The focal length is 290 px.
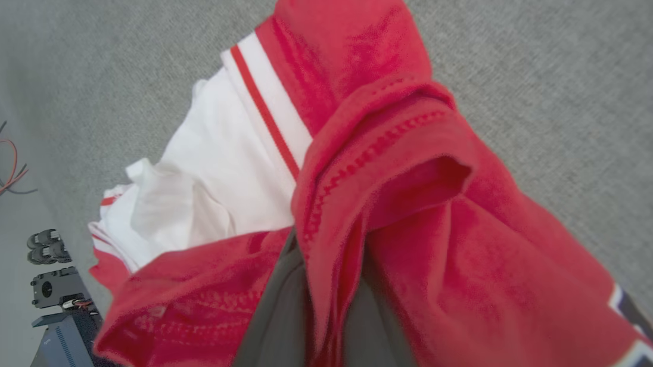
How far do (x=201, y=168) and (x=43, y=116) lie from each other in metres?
0.166

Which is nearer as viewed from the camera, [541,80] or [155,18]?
[541,80]

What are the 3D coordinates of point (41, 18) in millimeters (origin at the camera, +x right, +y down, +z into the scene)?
(-202, -117, 187)

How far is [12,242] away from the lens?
677 mm

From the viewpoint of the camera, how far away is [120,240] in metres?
0.129

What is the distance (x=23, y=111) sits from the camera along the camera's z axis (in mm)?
194

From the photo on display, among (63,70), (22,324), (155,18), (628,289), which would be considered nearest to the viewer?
(628,289)

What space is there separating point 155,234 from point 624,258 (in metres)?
0.169

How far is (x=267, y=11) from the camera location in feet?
0.431

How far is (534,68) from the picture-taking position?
0.103m

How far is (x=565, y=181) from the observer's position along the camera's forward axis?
3.89 inches

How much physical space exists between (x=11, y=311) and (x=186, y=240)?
0.952m

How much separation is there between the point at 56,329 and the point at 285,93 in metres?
0.525

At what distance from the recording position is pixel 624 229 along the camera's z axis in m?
0.094

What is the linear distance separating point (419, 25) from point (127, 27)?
0.157 meters

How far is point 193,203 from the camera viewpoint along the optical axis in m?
0.112

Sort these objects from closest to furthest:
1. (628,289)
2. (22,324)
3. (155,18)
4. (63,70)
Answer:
(628,289), (155,18), (63,70), (22,324)

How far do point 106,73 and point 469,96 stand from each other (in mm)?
192

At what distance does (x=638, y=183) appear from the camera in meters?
0.094

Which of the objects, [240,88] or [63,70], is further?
[63,70]

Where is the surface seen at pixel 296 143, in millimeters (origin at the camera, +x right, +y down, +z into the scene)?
(-11, -14, 105)

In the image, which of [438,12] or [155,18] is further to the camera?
[155,18]

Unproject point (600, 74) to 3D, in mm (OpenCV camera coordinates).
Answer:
(92, -37, 98)
